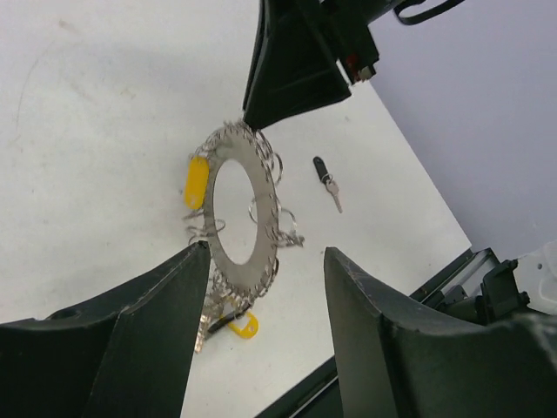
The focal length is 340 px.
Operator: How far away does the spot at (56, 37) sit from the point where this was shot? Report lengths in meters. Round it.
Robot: 0.35
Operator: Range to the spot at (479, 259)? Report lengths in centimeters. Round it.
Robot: 68
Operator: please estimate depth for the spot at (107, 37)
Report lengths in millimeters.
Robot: 395
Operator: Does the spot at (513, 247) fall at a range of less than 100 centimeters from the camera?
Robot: Yes.
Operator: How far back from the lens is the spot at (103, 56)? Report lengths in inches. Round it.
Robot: 15
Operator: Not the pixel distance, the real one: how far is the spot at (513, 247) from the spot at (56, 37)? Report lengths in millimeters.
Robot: 823
